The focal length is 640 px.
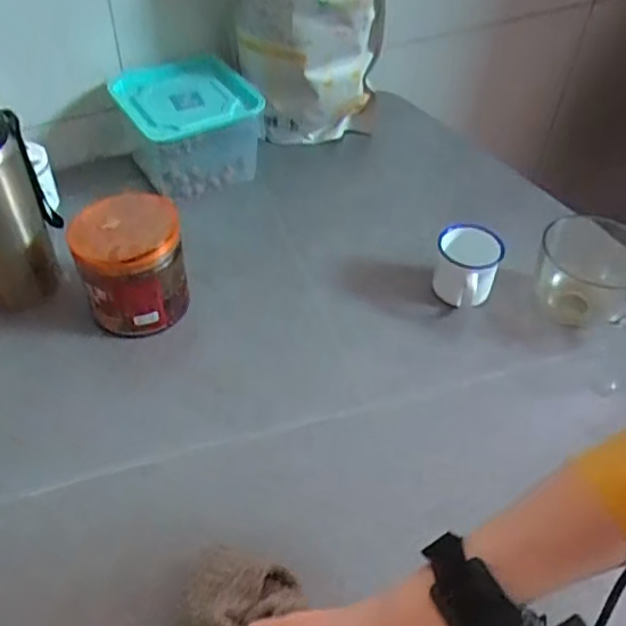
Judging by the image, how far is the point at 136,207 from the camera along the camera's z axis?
23.44 inches

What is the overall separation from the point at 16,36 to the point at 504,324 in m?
0.623

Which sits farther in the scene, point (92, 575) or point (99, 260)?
point (99, 260)

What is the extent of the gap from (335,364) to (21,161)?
1.093 feet

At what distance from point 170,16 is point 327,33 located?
223 mm

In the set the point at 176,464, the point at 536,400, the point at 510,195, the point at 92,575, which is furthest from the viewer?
the point at 510,195

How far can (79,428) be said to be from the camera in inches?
21.41

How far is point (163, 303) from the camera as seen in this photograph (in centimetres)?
59.7

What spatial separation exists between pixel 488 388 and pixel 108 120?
515 millimetres

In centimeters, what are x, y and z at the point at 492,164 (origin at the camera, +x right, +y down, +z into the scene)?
(22.7, -18.8, 81.2)

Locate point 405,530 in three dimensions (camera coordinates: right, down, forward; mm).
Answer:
(71, 168, 495)

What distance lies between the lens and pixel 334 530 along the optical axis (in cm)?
48.9

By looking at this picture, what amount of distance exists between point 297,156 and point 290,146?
19 mm

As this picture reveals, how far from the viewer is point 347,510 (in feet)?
1.640

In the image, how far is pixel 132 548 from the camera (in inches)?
18.77

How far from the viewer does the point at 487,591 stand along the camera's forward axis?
0.346 meters

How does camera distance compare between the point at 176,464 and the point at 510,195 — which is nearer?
the point at 176,464

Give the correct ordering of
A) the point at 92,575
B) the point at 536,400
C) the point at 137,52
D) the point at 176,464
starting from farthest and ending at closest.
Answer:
the point at 137,52, the point at 536,400, the point at 176,464, the point at 92,575

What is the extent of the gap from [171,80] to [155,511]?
1.600 ft

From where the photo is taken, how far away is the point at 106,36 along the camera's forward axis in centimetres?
72.2

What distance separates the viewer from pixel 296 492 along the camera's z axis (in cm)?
50.6

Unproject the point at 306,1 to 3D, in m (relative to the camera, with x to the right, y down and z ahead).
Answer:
(-0.007, -0.327, 0.674)

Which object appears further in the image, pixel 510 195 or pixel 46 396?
pixel 510 195
